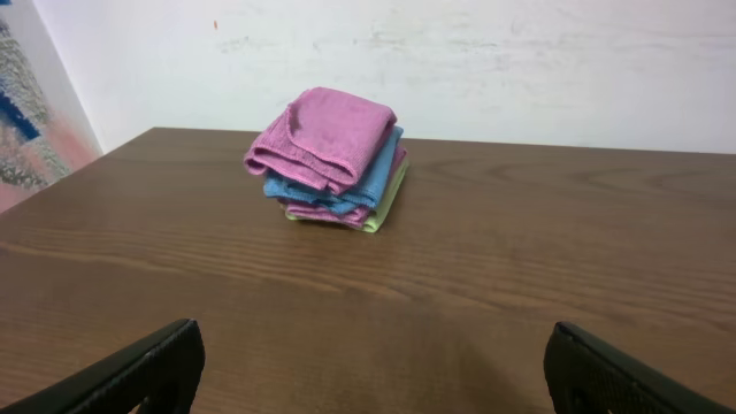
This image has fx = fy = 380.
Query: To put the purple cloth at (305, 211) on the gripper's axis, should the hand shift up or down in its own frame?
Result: down
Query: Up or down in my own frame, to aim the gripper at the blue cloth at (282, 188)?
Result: down
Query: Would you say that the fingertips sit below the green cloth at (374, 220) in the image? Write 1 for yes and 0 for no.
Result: 1
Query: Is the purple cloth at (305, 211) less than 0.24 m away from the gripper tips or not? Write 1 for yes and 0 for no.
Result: 0
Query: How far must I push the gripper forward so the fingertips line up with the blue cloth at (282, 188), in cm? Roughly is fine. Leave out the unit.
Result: 28
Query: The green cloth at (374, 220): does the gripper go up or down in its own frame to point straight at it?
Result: down
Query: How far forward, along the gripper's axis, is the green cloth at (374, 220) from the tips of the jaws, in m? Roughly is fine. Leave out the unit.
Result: 0.29
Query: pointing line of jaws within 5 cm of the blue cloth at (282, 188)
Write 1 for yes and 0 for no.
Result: 0
